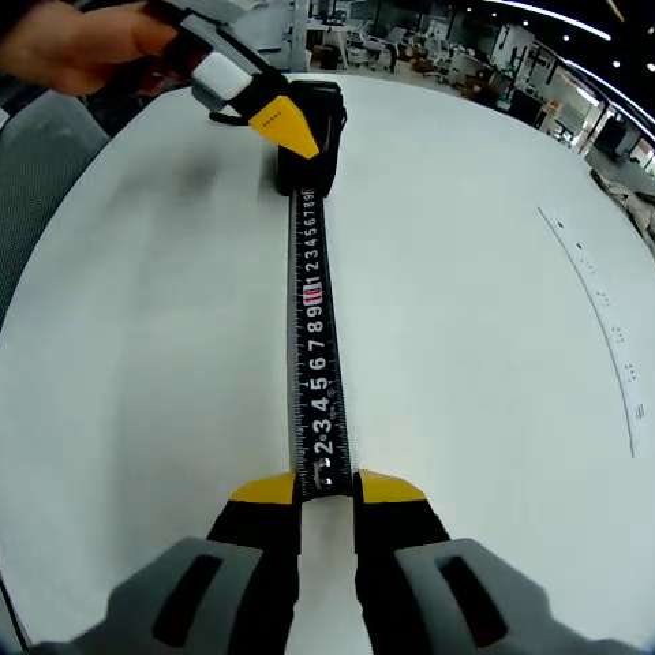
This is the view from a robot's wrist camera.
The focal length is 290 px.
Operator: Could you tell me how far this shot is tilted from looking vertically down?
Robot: 27 degrees.
